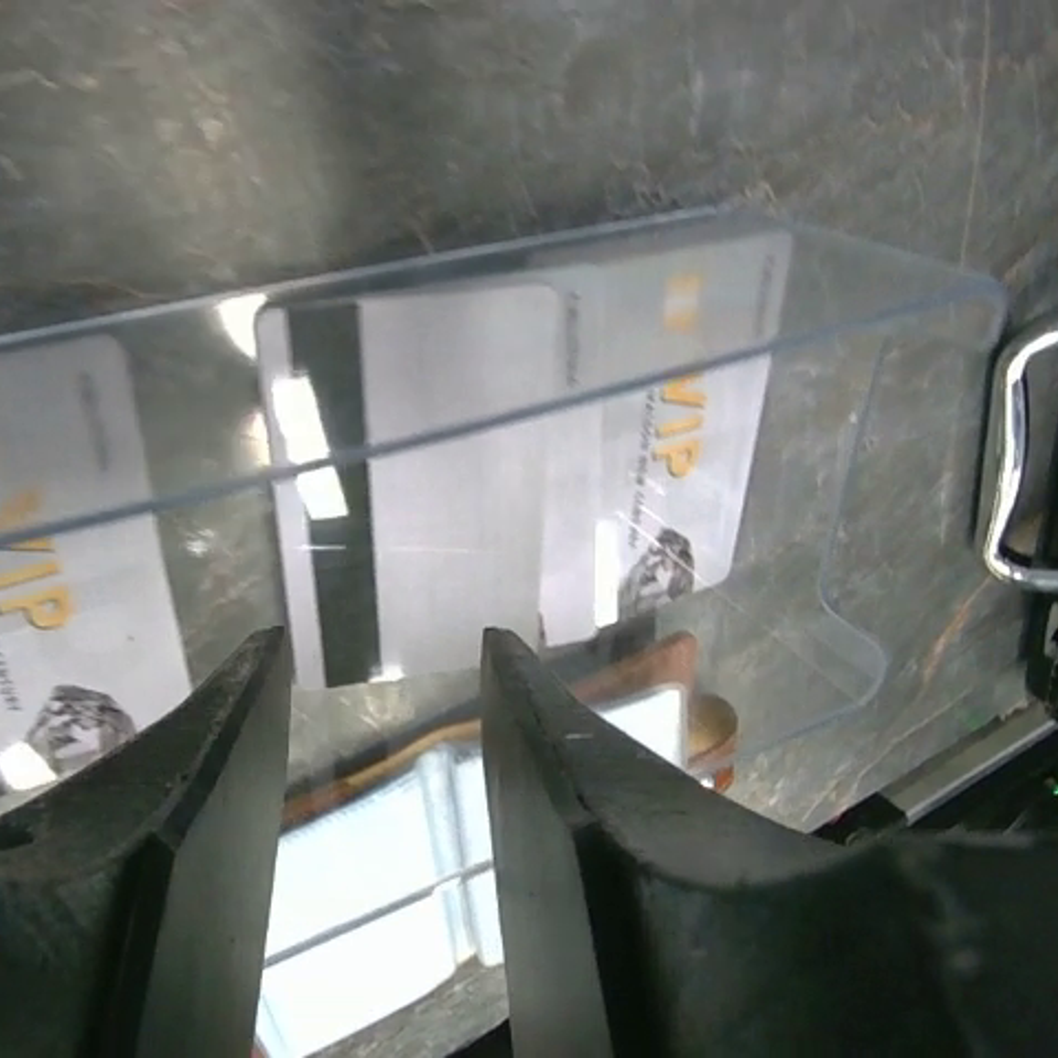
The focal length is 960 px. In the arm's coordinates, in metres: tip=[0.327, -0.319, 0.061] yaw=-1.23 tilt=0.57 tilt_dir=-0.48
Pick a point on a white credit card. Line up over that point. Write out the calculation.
White credit card: pixel (14, 655)
Going straight down, the gripper lands at: (277, 514)
Error right in the image ≈ -0.053 m
Error up in the image ≈ -0.016 m
Image right, in the arm's axes = (cos(yaw), sin(yaw)) = (cos(-1.23), sin(-1.23)) = (0.334, -0.942)
Image up, in the arm's axes = (-sin(yaw), cos(yaw)) = (0.942, 0.334)
Move = error right · image right + error up · image up = -0.053 · (0.334, -0.942) + (-0.016) · (0.942, 0.334) = (-0.033, 0.045) m
New position = tip + move = (0.327, -0.319) + (-0.033, 0.045) = (0.294, -0.274) m
Distance to move = √((-0.033)² + 0.045²) = 0.056 m
Already lined up (within 0.02 m)? 0.056 ≥ 0.02, so no
